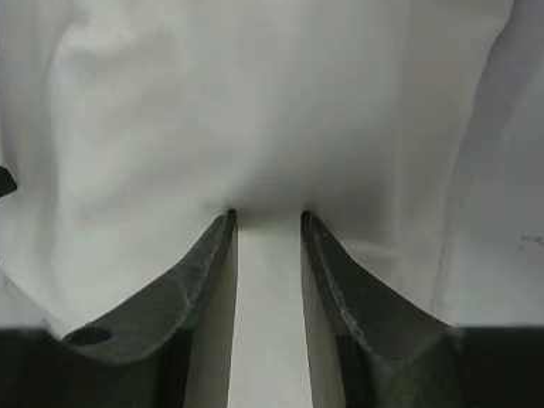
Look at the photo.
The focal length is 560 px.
Give the depth of the spot at (203, 213) relative to the camera. Reply in plain English.
=> That's 18.4 centimetres.
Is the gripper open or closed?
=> It is open.
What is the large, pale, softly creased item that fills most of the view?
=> A piece of white fabric
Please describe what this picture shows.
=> The picture shows a dark two-fingered gripper positioned over a pale, softly creased piece of fabric lying on a light surface.
Which of the spot located at (250, 24) and the spot at (333, 286) is at the front, depth-wise? Reply in plain English.
=> The spot at (333, 286), I think.
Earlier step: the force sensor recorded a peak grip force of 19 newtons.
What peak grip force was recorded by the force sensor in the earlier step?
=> 19 newtons
Which is farther out, the spot at (454, 182) or the spot at (30, 91)? Reply in plain English.
=> The spot at (30, 91) is more distant.
